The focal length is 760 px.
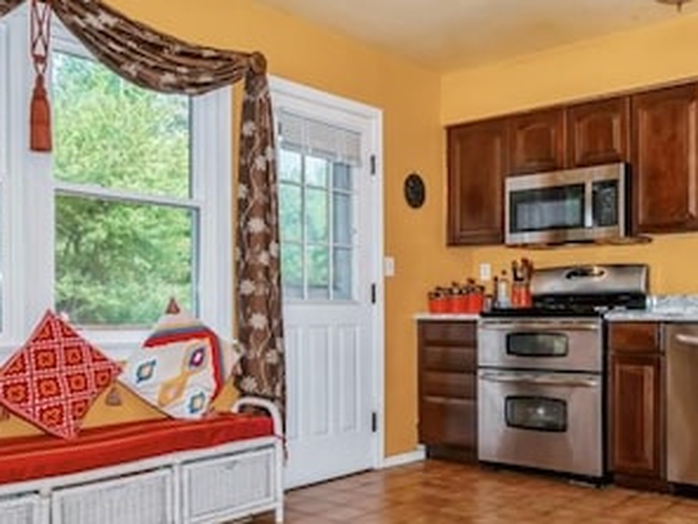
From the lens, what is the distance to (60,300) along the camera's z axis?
335 centimetres

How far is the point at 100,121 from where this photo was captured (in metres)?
3.56

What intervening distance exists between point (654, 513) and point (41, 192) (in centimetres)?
304

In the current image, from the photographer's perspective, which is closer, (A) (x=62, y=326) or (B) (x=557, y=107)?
(A) (x=62, y=326)

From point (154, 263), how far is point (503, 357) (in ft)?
6.55

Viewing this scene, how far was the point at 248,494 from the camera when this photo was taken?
3.39m

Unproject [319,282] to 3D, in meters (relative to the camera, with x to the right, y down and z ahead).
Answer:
(-0.15, 0.13, 4.43)

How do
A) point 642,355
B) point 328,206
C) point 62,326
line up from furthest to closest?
point 328,206 → point 642,355 → point 62,326

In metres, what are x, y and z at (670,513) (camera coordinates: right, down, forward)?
(1.52, 1.19, 3.35)

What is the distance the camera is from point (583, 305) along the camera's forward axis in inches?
176

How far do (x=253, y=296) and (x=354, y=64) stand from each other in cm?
171

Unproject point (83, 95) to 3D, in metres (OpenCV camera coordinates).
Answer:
(-1.12, -0.70, 3.53)

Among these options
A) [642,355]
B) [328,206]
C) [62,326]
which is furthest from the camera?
[328,206]

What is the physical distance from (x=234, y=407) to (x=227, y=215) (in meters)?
0.94

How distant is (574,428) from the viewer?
13.1 feet

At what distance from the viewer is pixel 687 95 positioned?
4.04m

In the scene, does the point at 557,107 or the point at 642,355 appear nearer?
the point at 642,355

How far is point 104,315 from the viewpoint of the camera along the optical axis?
3.49 meters

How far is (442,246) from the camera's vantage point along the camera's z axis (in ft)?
17.0

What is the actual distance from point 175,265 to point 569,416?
7.23 feet

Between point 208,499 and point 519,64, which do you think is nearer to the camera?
point 208,499

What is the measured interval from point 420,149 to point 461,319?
1209mm

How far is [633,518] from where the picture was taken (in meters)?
3.30
